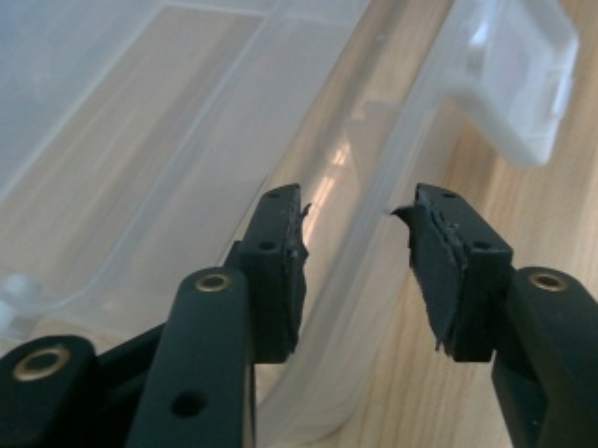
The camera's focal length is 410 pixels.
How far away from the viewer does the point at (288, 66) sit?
about 0.268 metres
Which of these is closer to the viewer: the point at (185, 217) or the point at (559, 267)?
the point at (559, 267)
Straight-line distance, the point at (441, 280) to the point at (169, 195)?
about 0.199 metres
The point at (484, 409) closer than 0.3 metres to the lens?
yes
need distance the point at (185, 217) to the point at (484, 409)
about 0.178 metres
